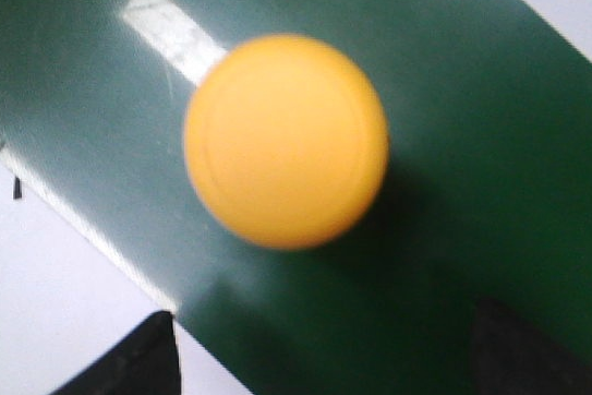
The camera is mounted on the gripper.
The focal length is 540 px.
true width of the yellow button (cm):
3.4
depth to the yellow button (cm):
8.4
